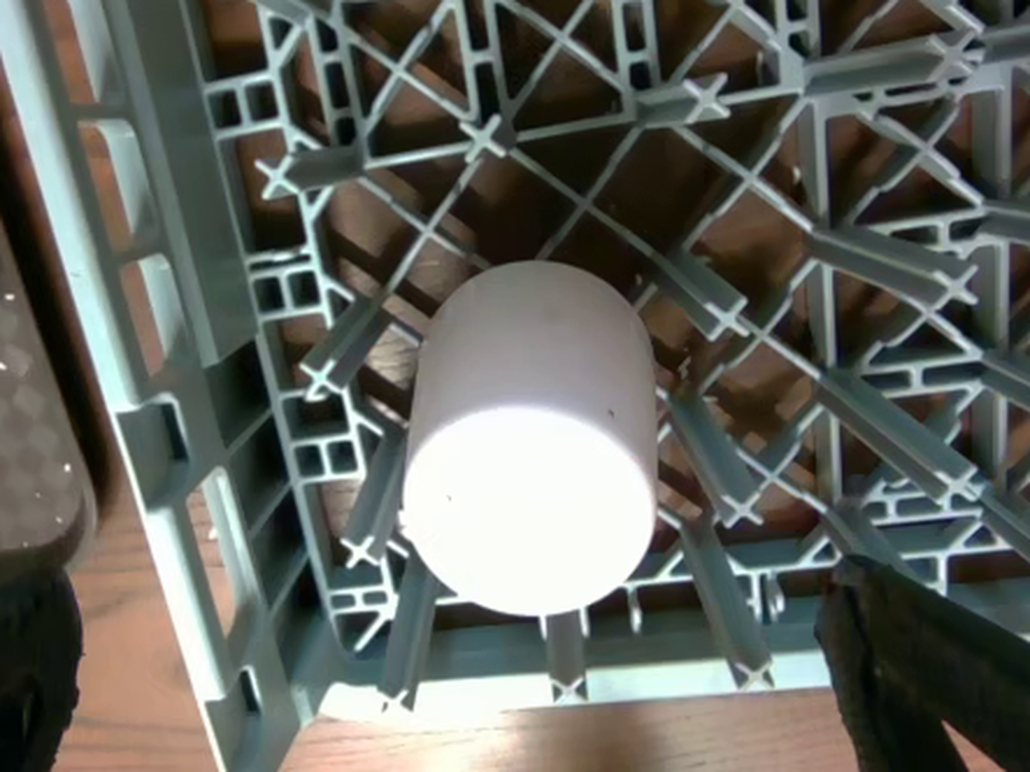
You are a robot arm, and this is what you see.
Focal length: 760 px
camera range to the pink cup (cm) = 16.3
the pink cup width (real) (cm) = 5.7
the pink cup tip-to-tip length (cm) = 9.5
